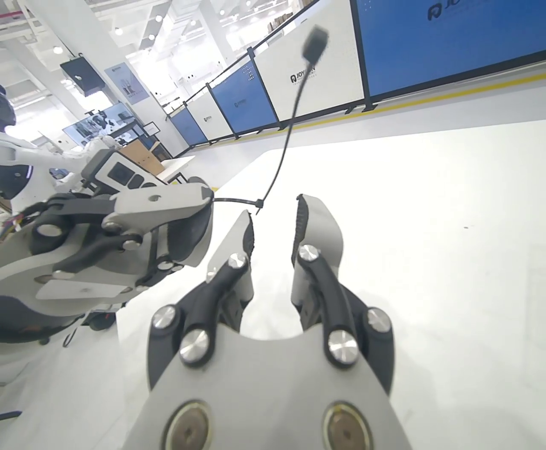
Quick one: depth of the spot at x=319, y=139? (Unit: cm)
219 cm

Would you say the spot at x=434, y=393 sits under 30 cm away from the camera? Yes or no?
yes

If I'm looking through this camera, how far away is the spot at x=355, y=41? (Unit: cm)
186 cm

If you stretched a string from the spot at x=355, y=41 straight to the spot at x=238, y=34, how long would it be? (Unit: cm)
357 cm

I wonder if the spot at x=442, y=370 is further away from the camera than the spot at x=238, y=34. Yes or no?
no

